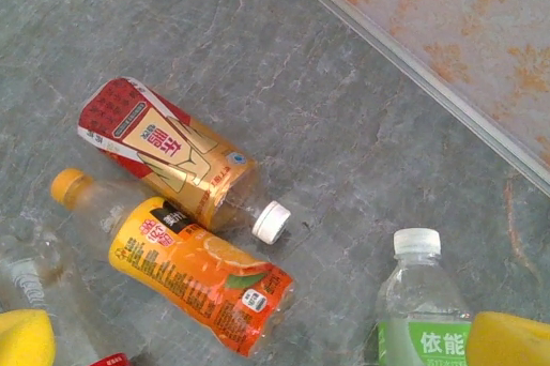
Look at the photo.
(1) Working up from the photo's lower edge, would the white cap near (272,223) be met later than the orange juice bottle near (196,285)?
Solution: yes
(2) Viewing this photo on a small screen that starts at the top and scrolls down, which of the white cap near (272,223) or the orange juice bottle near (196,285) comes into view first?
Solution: the white cap
